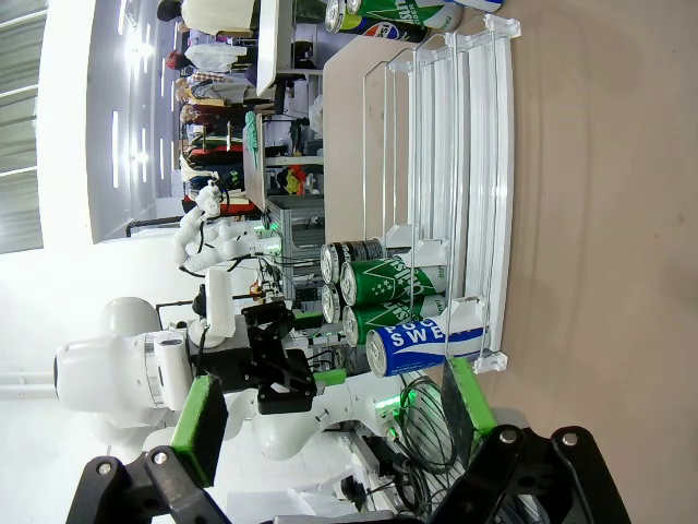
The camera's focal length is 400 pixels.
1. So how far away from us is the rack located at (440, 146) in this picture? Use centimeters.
About 48.5 centimeters
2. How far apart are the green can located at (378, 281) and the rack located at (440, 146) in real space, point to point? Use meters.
About 0.191 meters
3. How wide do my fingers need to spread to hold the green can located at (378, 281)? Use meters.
About 0.052 meters
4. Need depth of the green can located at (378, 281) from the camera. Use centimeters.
About 46.1 centimeters
